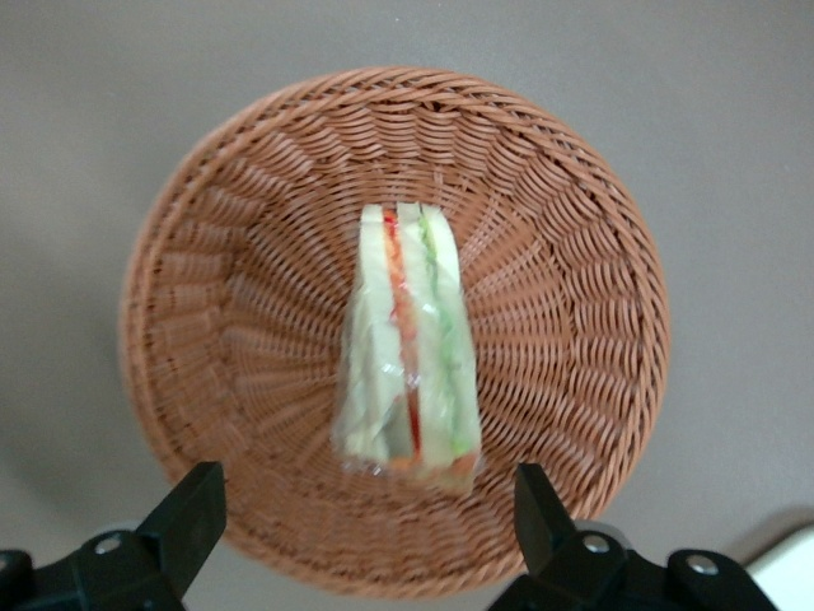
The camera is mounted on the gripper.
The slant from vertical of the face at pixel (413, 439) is 73 deg.
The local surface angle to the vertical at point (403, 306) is 51 deg.
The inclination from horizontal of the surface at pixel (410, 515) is 44 deg.
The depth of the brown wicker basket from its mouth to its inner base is 4.8 centimetres.
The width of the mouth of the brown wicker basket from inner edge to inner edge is 27.3 centimetres.
